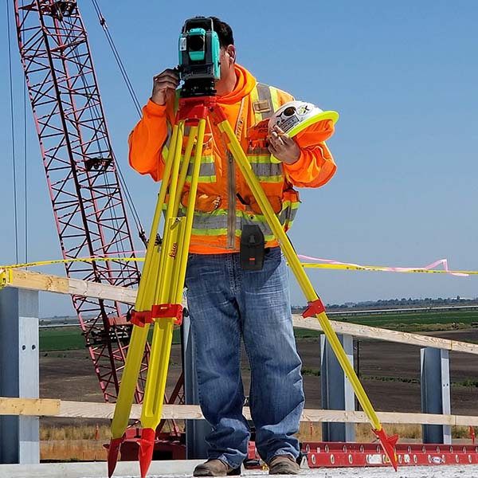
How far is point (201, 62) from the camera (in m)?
5.806
